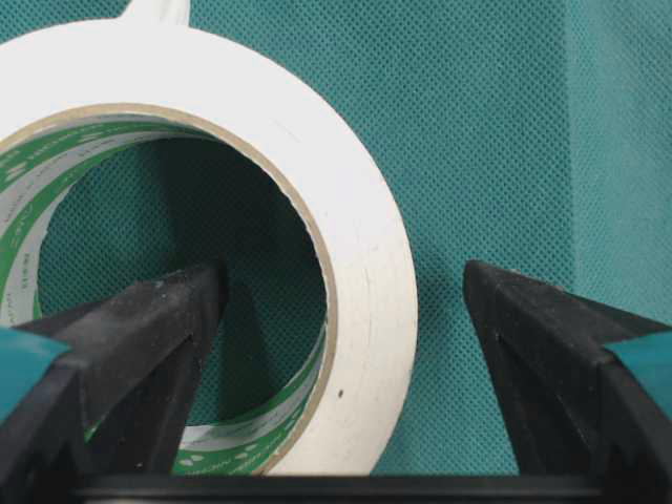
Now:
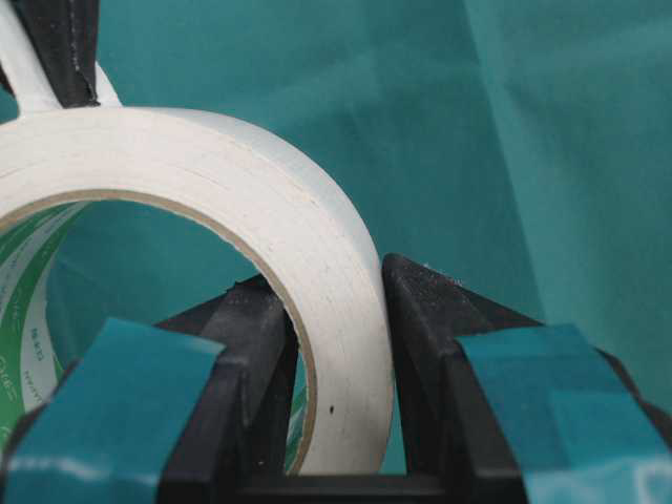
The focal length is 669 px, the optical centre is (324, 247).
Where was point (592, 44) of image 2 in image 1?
out of view
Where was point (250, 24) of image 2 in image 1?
out of view
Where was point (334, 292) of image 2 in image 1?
moved
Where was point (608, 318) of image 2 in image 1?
out of view
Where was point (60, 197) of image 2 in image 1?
moved
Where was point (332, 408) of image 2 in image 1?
moved
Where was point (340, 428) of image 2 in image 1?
moved
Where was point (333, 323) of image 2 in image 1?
moved
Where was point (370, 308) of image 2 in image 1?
moved
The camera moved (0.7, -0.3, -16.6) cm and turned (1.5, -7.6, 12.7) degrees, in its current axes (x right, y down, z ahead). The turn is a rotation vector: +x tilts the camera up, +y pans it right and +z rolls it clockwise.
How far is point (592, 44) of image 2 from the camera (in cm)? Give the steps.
Same point in image 1: out of view, so can't triangulate
Estimated depth: about 34.7 cm
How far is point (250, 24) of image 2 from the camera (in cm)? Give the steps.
Same point in image 1: out of view, so can't triangulate
Estimated depth: about 36.6 cm
